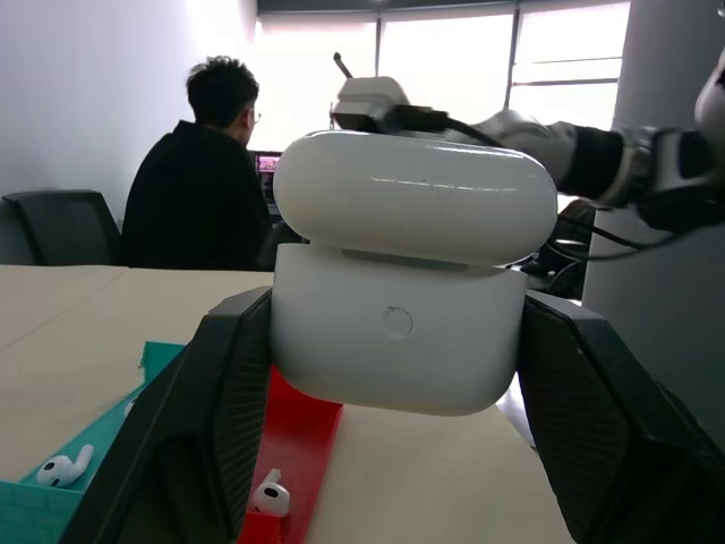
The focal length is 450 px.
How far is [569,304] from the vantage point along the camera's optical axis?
0.291 ft

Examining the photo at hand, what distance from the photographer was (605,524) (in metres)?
0.06

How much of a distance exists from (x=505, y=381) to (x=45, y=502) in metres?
0.20

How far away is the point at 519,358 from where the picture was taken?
0.09m

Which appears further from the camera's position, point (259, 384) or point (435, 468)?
point (435, 468)

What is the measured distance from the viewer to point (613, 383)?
0.203ft

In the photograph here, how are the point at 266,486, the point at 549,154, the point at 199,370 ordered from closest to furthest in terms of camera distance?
the point at 199,370 → the point at 266,486 → the point at 549,154

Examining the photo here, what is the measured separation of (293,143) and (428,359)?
4.9cm

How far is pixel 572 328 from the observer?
7.6 centimetres

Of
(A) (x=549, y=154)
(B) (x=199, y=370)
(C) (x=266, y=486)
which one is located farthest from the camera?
(A) (x=549, y=154)

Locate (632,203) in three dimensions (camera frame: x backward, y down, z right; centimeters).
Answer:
(-35.0, -5.6, 21.8)

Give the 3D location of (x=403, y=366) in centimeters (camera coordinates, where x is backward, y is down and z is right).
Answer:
(-8.5, 1.8, 0.9)

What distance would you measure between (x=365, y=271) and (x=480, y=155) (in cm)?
3.0

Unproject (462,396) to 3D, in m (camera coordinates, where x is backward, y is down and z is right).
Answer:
(-0.084, 0.023, 0.020)

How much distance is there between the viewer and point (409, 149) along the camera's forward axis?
0.267 feet

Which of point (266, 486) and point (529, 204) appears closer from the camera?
point (529, 204)

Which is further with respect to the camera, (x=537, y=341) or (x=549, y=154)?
(x=549, y=154)

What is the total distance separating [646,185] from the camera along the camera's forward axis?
1.101 feet

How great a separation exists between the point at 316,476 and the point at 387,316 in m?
0.21

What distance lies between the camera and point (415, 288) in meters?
0.09

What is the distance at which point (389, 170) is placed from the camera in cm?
7.9

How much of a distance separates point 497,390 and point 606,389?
2.6cm

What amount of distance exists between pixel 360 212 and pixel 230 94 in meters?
1.10
